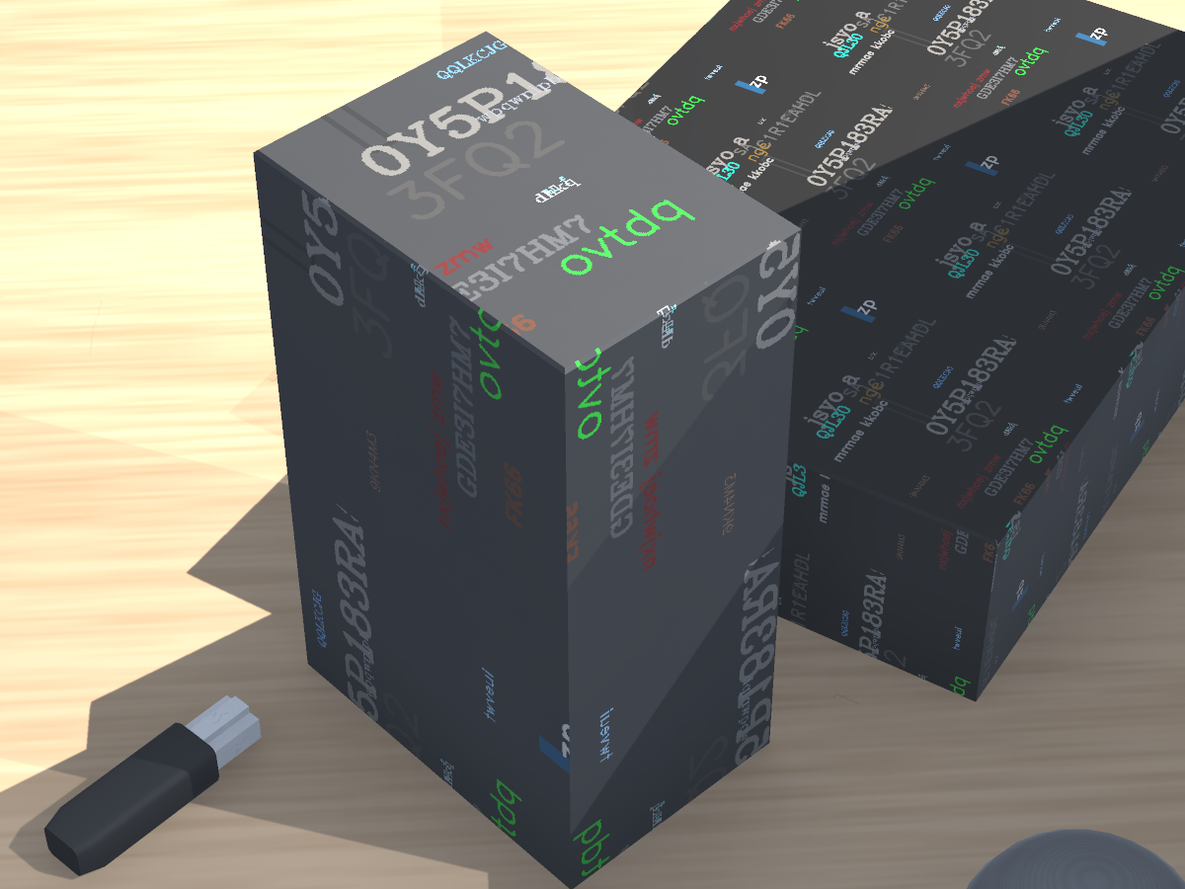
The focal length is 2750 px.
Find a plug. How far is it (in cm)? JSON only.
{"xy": [149, 786], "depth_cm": 64.6}
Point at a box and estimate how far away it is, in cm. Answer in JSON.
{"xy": [533, 442], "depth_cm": 55.0}
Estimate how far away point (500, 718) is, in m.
0.622
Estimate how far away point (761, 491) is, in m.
0.605
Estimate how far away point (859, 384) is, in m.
0.683
